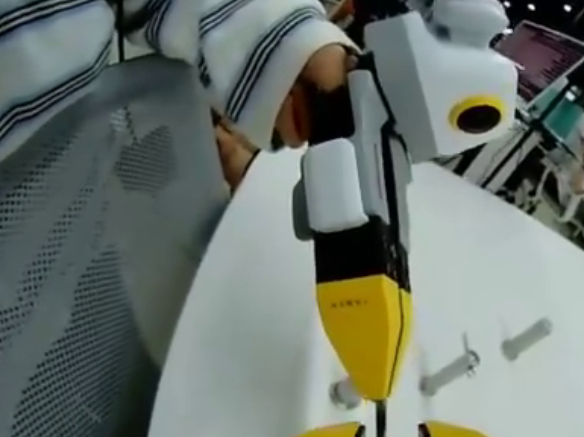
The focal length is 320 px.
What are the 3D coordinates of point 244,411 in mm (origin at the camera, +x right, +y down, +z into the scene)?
(-39, 125, 188)

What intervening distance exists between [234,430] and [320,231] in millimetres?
153

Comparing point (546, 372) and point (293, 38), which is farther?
point (546, 372)

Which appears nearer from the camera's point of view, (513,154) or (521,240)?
(521,240)

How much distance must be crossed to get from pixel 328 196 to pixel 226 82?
99 millimetres

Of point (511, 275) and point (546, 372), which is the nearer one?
point (546, 372)

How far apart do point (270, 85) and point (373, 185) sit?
80 mm

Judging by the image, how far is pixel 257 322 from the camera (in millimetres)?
242

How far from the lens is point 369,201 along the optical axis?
4.25 inches

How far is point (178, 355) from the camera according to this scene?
206 mm

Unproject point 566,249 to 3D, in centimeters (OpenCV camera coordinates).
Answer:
(62.2, 4.3, 54.1)

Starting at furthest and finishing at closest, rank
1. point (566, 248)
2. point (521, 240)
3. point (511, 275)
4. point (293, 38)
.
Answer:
point (566, 248), point (521, 240), point (511, 275), point (293, 38)

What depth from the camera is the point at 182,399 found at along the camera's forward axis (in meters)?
0.18

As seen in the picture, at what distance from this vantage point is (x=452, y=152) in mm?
155

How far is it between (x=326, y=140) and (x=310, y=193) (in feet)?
0.08

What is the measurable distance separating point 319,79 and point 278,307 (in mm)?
181

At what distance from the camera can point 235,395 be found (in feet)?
0.64

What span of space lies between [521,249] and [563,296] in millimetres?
119

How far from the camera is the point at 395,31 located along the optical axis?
0.408 feet

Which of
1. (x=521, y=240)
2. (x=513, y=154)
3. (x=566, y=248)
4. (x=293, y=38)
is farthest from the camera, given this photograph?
(x=513, y=154)

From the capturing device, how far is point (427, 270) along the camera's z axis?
1.109 feet

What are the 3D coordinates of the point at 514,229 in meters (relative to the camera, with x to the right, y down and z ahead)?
(0.411, 0.006, 0.498)

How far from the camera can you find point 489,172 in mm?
1821
